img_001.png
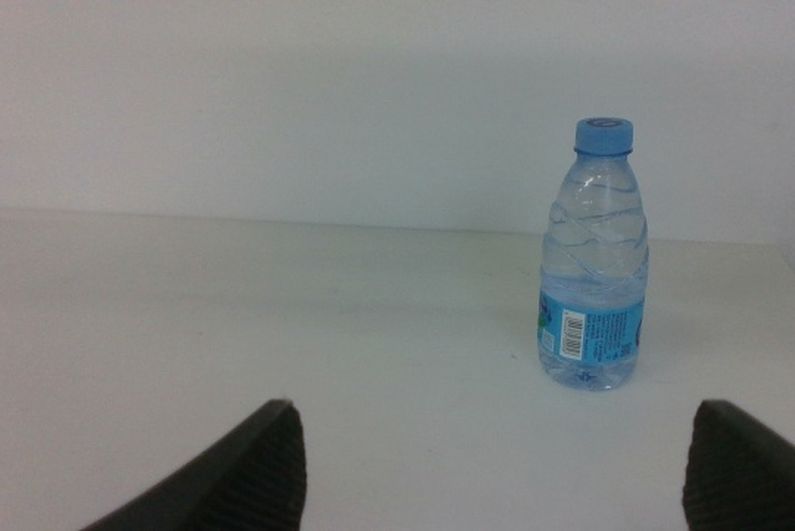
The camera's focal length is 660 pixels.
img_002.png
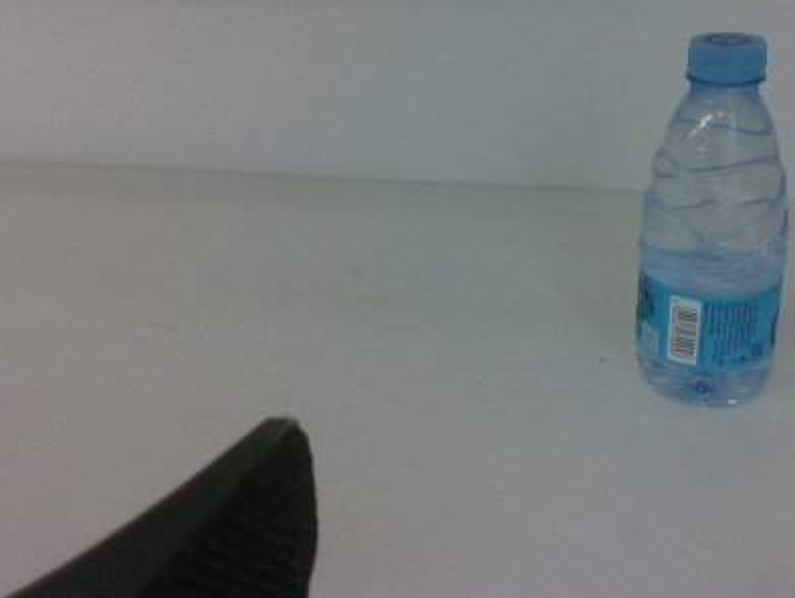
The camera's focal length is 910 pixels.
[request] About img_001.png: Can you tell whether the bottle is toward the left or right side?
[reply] right
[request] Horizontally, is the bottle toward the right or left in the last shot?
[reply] right
